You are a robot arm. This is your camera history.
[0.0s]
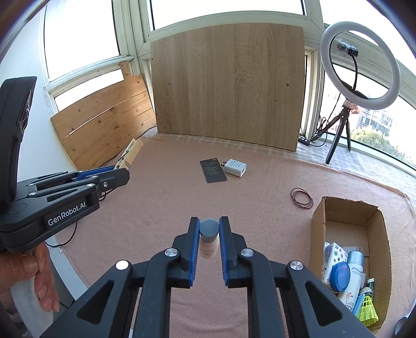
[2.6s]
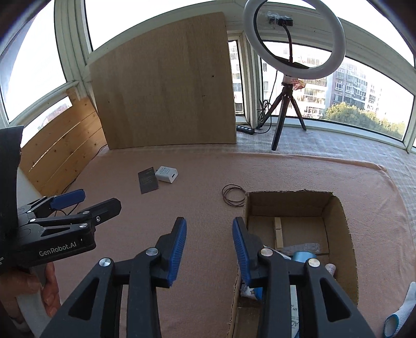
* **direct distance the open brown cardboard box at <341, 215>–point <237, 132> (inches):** 16
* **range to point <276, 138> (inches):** 16
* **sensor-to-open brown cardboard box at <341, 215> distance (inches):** 7
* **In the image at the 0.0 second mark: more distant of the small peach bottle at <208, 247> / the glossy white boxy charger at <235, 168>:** glossy white boxy charger
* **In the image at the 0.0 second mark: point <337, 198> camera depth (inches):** 9
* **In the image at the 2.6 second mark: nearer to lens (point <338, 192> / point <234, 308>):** point <234, 308>
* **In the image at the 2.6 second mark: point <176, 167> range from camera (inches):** 17
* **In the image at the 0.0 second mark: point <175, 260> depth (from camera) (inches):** 3
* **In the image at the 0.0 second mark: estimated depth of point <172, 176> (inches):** 17
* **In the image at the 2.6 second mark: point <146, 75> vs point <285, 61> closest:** point <285, 61>
